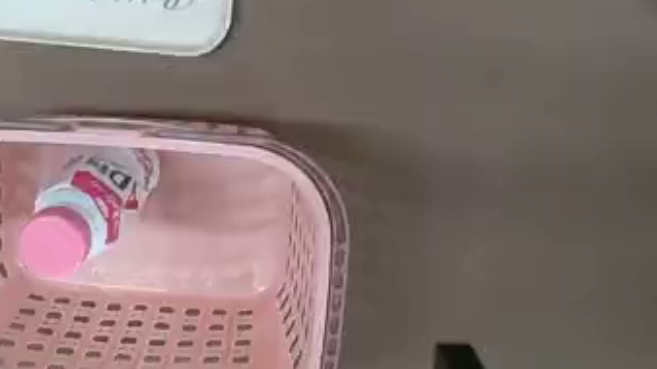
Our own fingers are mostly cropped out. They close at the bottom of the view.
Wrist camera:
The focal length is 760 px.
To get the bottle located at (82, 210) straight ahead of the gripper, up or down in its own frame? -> down
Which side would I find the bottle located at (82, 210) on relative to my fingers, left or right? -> left
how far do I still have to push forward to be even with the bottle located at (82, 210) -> 0.291 m
